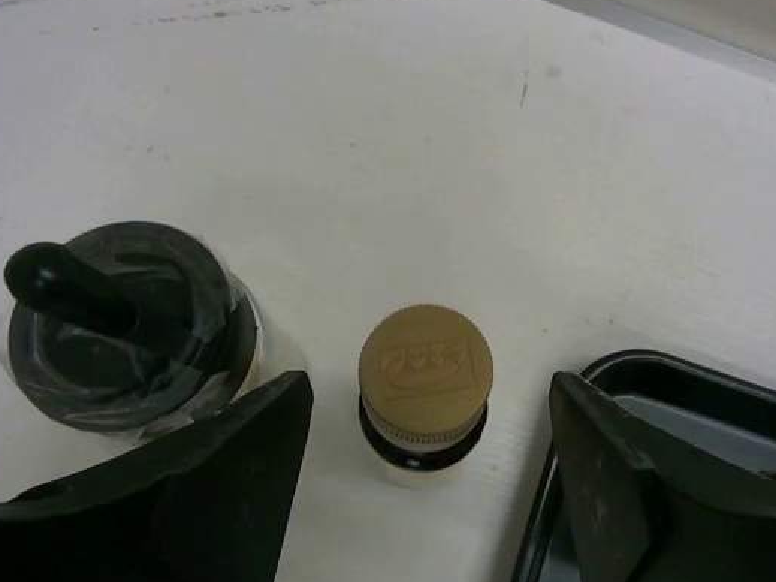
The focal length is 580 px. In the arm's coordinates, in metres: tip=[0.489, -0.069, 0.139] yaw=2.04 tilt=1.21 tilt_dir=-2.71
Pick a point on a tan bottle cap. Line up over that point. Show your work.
Tan bottle cap: pixel (425, 365)
Spot straight below the gripper: (428, 385)
Gap right in the image ≈ -0.002 m
Gap up in the image ≈ -0.002 m
Image right, in the arm's axes = (cos(yaw), sin(yaw)) = (cos(2.04), sin(2.04)) = (-0.452, 0.892)
Image up, in the arm's axes = (-sin(yaw), cos(yaw)) = (-0.892, -0.452)
Move = gap right · image right + gap up · image up = -0.002 · (-0.452, 0.892) + (-0.002) · (-0.892, -0.452) = (0.003, -0.001) m
Target = tip + move = (0.489, -0.069) + (0.003, -0.001) = (0.492, -0.070) m
Length of the move = √(0.003² + (-0.001)²) = 0.003 m
Already lined up (within 0.02 m)? 0.003 < 0.02, so yes
